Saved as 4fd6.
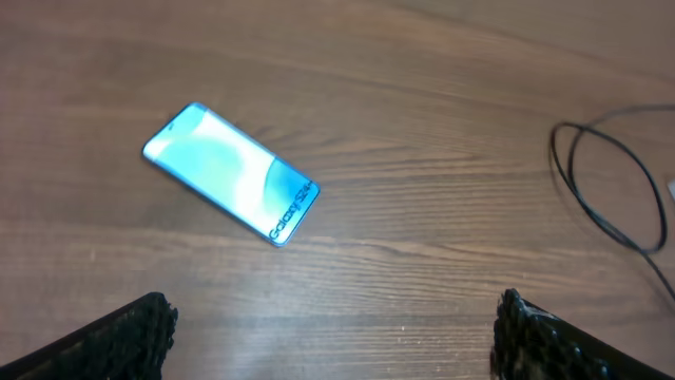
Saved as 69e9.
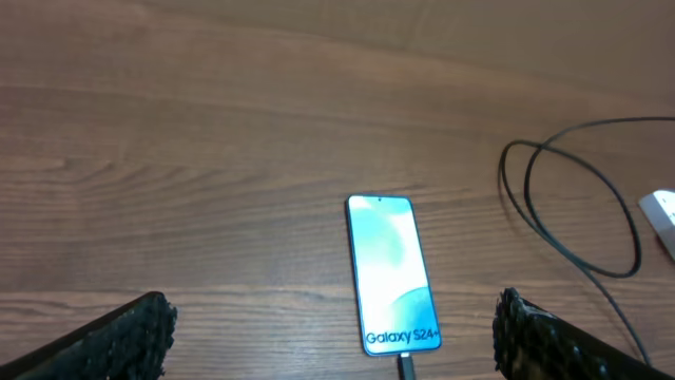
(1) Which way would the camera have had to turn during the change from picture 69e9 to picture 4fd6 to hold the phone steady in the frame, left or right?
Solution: Left.
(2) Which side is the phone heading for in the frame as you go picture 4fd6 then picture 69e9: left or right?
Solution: Right.
